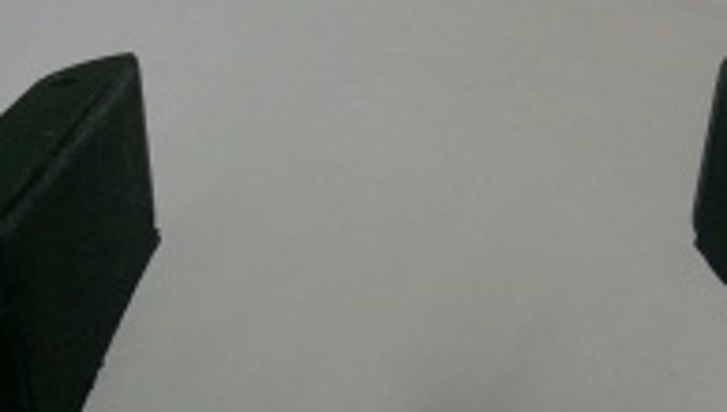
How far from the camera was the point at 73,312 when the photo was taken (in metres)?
0.09

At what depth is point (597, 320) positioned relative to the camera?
18.7cm

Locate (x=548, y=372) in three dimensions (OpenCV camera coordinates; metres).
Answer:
(0.040, 0.035, 0.176)

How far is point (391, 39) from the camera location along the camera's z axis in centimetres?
24.8

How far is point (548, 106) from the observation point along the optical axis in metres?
0.24

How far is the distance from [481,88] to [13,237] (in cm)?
18.0

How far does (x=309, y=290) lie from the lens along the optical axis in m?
0.18

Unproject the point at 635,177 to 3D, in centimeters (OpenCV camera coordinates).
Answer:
(7.3, -0.8, 22.0)

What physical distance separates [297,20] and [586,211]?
105mm

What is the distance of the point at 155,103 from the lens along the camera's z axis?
0.22 meters

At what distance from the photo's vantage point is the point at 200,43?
236mm

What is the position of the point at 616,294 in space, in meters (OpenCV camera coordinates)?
(0.059, 0.020, 0.192)

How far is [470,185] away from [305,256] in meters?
0.05

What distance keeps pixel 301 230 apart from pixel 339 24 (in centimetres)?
8.4

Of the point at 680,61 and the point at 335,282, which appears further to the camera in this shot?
the point at 680,61

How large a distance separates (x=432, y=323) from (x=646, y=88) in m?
0.12

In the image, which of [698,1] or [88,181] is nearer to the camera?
[88,181]

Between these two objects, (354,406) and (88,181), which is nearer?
(88,181)

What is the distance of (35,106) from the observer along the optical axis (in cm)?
9.3

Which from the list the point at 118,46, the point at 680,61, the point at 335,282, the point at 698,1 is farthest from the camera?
the point at 698,1

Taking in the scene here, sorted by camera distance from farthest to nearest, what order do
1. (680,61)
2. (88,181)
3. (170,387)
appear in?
1. (680,61)
2. (170,387)
3. (88,181)

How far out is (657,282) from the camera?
0.643 feet

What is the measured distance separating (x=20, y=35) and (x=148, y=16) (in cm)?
3.6
